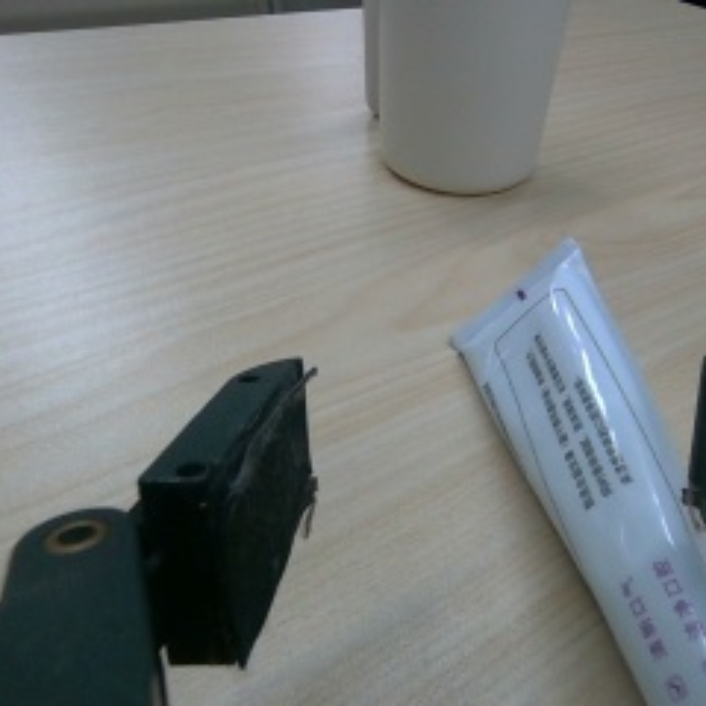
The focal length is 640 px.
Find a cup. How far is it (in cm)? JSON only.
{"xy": [469, 51], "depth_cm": 22.0}
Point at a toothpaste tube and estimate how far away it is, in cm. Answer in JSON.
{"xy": [542, 348], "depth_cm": 15.4}
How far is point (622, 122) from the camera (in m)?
0.350
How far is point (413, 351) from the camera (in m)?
0.183
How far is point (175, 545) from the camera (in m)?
0.065
